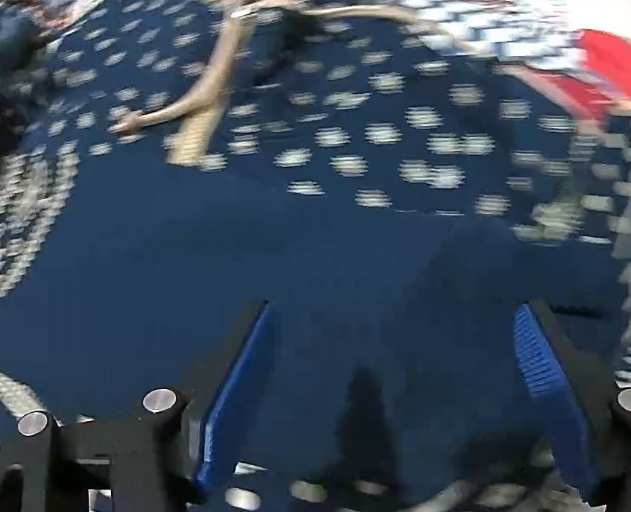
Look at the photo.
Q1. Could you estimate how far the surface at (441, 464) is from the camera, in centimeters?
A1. about 16.1 centimeters

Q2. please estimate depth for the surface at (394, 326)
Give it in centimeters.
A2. about 19.0 centimeters

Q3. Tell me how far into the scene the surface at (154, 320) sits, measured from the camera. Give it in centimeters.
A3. about 19.9 centimeters

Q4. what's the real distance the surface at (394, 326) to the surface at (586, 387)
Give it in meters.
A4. about 0.118 meters

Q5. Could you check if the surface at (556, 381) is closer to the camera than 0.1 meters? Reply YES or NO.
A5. YES

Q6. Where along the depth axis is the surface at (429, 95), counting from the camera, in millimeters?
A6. about 223 millimeters

